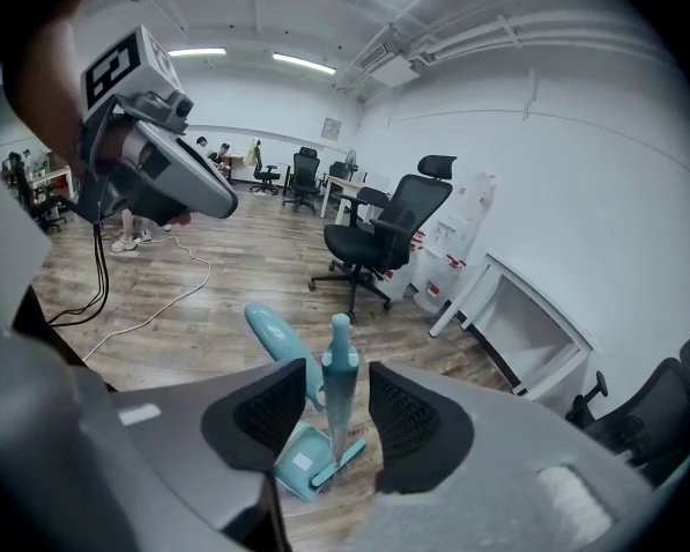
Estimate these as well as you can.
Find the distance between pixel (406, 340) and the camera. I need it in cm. 112.8 cm
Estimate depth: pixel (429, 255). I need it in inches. 62.8 in
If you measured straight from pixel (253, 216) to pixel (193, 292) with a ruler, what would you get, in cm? 158.1 cm
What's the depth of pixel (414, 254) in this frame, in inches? 50.6 in
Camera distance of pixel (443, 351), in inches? 44.0 in
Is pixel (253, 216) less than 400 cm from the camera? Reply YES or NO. YES
